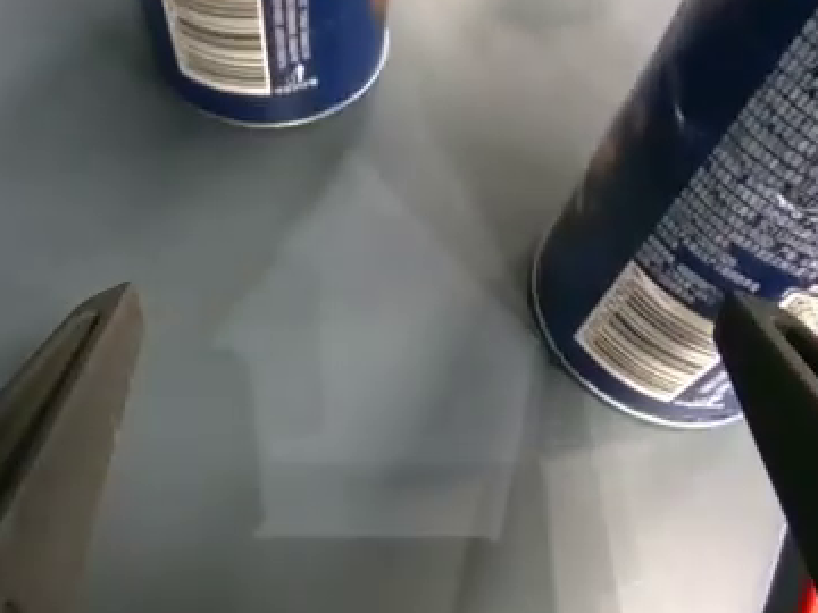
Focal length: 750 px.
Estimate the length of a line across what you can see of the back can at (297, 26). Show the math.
Physical size ~ 5.7 cm
Opposite edges: (151, 26), (387, 26)
Apparent size = 387 - 151 = 236 px
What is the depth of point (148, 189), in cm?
18.2
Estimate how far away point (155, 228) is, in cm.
17.8
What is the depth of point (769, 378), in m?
0.107
